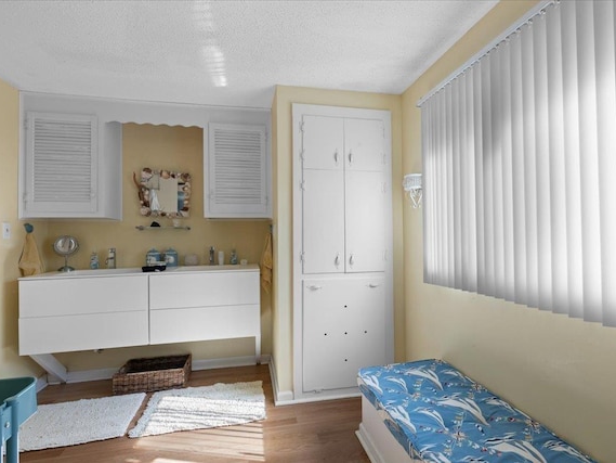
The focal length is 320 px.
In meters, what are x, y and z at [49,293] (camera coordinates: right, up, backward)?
(-2.12, -0.51, -2.66)

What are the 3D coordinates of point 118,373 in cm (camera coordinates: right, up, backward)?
(-168, -126, -288)

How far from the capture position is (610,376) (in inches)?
46.3

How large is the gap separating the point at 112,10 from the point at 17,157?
177 cm

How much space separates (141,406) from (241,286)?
122 cm

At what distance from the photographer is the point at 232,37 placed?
6.50ft

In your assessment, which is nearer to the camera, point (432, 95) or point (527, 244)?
point (527, 244)

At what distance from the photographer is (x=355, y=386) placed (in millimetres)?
2706

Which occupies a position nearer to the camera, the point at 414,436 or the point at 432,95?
the point at 414,436

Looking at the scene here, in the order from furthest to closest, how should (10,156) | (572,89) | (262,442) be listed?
(10,156)
(262,442)
(572,89)

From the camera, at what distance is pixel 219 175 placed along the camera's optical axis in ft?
9.98

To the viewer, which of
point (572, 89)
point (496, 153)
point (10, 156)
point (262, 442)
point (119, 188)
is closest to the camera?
point (572, 89)

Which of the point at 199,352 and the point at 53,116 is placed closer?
the point at 53,116

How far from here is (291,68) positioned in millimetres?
2357

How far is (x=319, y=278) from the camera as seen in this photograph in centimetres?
264

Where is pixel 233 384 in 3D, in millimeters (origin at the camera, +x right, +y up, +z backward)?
(-680, -1394, -2928)

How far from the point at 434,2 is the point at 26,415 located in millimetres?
2692

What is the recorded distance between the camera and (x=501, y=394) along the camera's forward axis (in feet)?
5.60

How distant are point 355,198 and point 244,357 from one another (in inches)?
81.6

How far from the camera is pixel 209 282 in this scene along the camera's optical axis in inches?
115

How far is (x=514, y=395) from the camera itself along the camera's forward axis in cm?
162

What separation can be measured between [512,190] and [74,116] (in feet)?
11.1

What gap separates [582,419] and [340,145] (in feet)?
7.22
